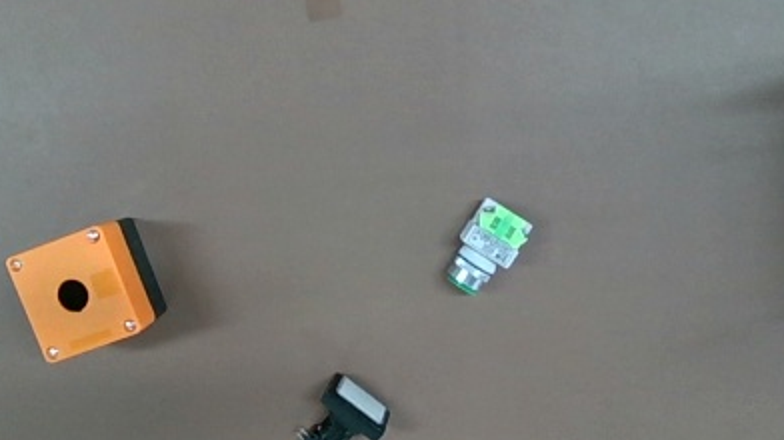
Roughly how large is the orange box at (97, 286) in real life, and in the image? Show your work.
True span ≈ 8.8 cm
Edge pixels: (27, 313), (150, 266)
Span in the image = sqrt((150 - 27)^2 + (313 - 266)^2) = 132 px
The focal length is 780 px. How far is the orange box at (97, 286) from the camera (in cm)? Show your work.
Depth = focal length * true span / span in the image = 780 * 8.8 / 132 = 52.0 cm
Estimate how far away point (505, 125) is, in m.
0.548
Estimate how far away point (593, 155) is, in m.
0.548
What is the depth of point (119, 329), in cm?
51.7
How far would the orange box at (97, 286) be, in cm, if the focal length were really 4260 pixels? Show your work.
Depth = focal length * true span / span in the image = 4260 * 8.8 / 132 = 284.0 cm
